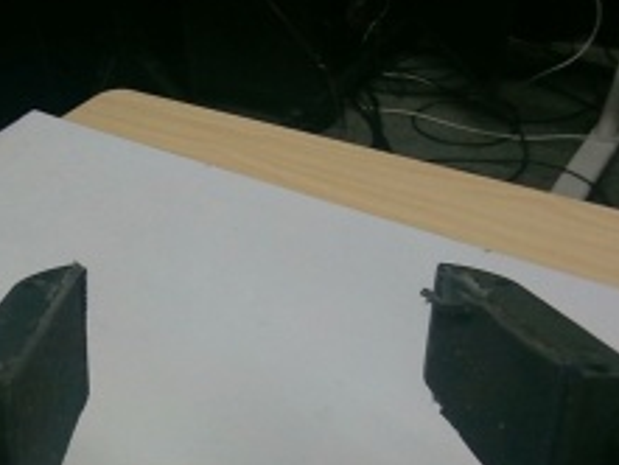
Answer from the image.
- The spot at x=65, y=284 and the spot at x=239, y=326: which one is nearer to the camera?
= spot at x=65, y=284
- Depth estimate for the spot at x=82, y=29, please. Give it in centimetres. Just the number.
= 135.5
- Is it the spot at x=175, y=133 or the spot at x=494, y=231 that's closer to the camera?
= spot at x=494, y=231
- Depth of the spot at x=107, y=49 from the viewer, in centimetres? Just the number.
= 143.4
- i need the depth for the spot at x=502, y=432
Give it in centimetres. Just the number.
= 8.4
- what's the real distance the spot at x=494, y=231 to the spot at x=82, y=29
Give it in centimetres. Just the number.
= 123.2
